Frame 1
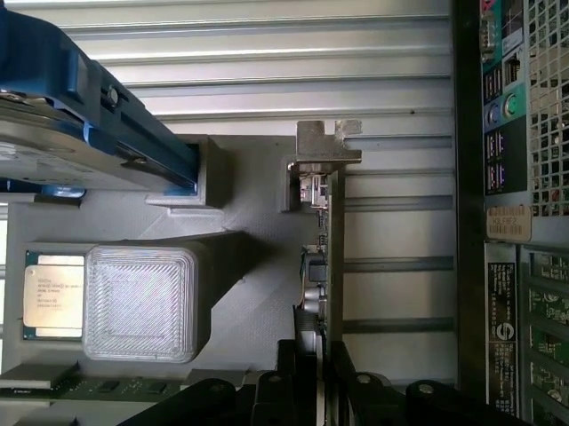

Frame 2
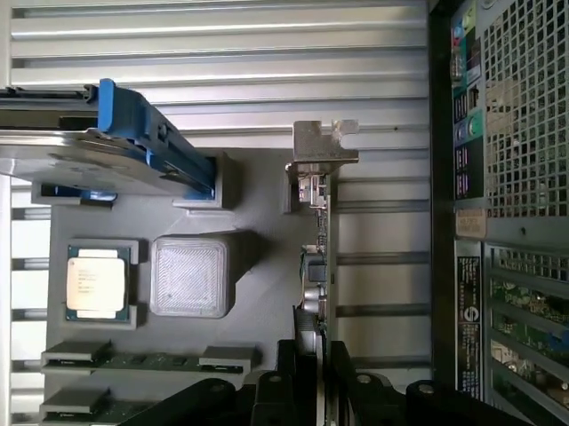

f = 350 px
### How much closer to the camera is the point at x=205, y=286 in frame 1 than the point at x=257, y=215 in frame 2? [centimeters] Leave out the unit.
17.6

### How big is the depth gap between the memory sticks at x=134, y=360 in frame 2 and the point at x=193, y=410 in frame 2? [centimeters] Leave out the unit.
16.0

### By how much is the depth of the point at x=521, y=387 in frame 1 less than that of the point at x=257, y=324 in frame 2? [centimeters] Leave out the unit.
6.1

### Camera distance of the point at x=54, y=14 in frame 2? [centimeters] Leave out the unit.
27.8

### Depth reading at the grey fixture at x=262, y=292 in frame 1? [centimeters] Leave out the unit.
22.2

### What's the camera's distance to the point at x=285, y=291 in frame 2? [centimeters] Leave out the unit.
26.2

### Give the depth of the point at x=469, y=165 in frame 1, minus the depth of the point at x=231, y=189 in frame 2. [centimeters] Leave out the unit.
-4.0

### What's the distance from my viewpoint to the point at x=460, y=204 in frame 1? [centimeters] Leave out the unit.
20.8

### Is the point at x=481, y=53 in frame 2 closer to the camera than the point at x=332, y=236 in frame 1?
No.

